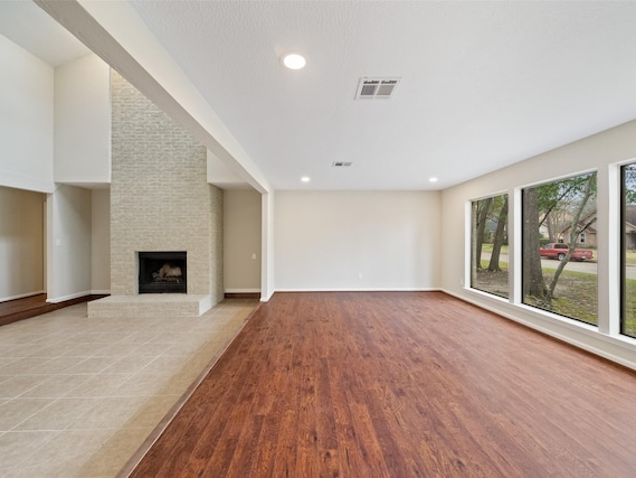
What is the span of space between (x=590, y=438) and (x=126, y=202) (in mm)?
7009

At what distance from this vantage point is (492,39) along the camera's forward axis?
1505 mm

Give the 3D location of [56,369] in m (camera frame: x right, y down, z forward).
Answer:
(-2.84, 1.42, 2.76)

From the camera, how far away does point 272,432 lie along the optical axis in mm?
1722

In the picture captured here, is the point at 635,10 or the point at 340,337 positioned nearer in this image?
the point at 635,10

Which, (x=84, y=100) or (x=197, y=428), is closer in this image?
(x=197, y=428)

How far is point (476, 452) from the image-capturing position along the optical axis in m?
1.56

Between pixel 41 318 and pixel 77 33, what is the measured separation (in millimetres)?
5582

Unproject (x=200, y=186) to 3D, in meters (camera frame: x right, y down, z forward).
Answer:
(-2.42, -1.09, 5.24)

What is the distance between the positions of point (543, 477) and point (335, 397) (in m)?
1.30

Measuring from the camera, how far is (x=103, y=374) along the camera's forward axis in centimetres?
267

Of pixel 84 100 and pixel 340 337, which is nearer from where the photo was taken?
pixel 340 337

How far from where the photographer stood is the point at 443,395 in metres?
2.12

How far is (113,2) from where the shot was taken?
1.19 meters

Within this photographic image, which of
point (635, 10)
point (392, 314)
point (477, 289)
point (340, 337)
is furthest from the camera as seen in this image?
point (477, 289)

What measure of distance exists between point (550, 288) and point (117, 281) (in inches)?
299

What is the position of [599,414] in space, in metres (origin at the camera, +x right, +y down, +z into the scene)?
(2.11, 1.31, 1.89)

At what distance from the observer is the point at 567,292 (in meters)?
3.45

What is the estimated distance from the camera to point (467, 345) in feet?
10.3

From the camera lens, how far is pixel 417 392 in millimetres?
2167

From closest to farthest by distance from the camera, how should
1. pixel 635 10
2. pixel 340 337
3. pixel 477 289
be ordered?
pixel 635 10 < pixel 340 337 < pixel 477 289

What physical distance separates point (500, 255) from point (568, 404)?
9.97ft

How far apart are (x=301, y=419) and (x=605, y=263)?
11.8 feet
